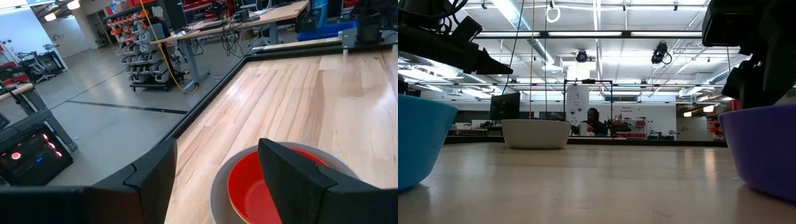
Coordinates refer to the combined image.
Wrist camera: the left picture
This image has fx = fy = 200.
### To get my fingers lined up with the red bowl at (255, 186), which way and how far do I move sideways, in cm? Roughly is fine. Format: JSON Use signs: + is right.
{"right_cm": 6}

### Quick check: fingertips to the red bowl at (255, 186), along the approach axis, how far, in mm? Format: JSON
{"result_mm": 119}

